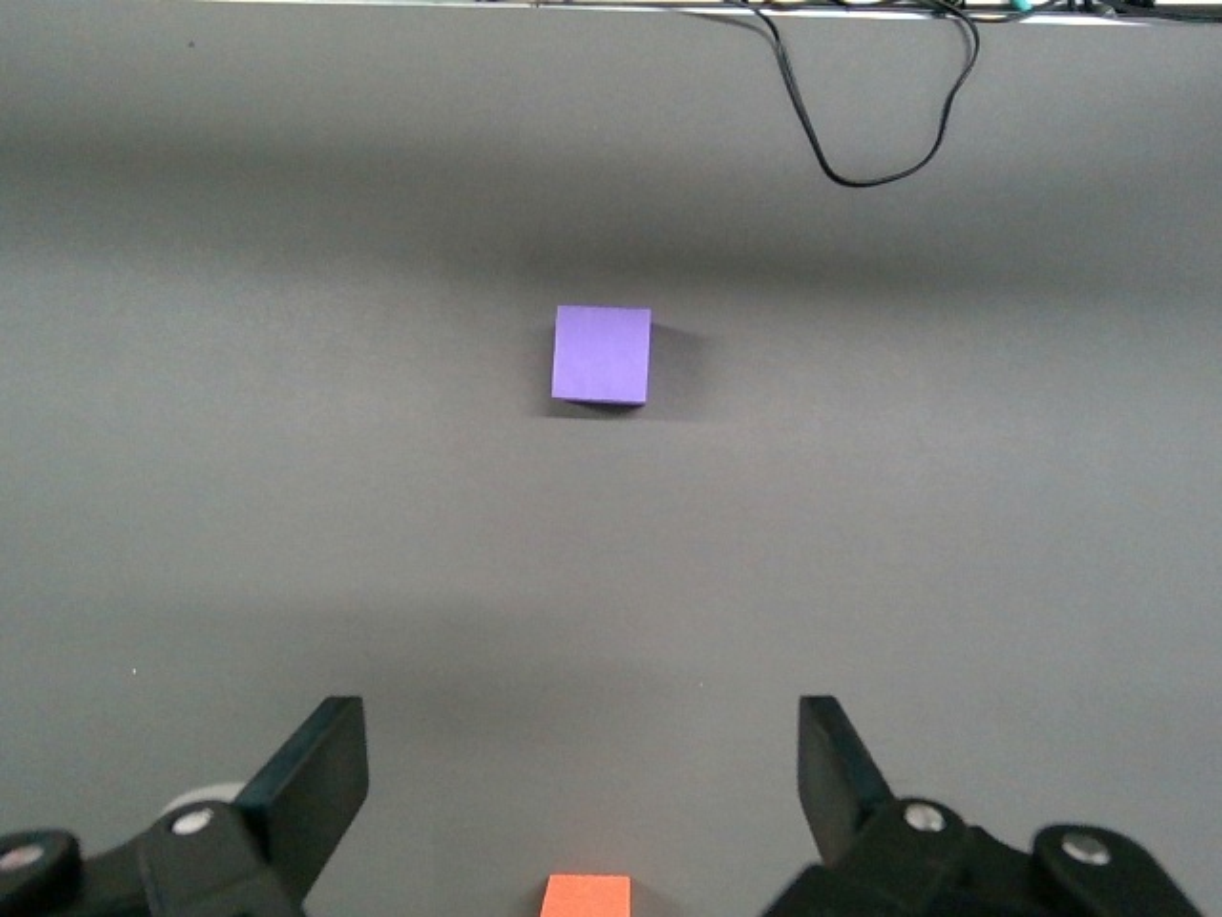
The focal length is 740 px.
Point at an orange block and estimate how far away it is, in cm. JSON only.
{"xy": [592, 889], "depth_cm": 52.9}
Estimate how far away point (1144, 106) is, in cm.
50.7
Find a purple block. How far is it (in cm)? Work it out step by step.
Pixel: (600, 363)
Opposite edges: (554, 351), (647, 357)
Span in pixels = √((647 - 554)² + (357 - 351)²) = 93 px
True span ≈ 5.9 cm
Distance = focal length · true span / span in pixels = 740 · 5.9 / 93 = 46.9 cm
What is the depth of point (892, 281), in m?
0.520
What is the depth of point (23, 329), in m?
0.550
